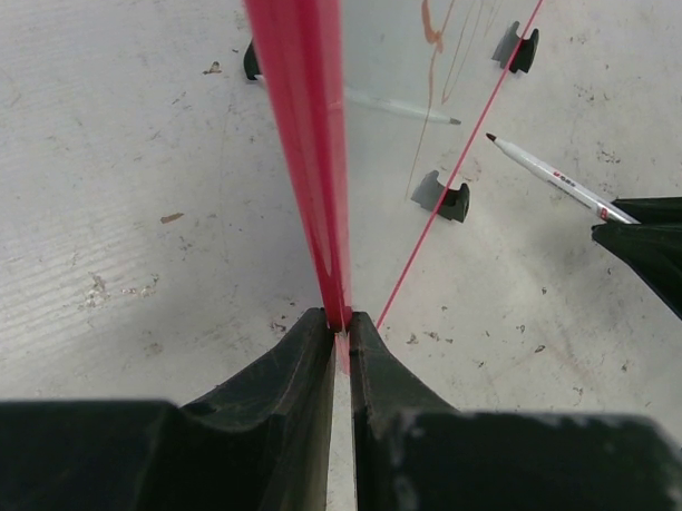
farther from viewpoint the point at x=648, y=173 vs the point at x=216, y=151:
The point at x=648, y=173
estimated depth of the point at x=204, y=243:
27cm
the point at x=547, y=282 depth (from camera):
37cm
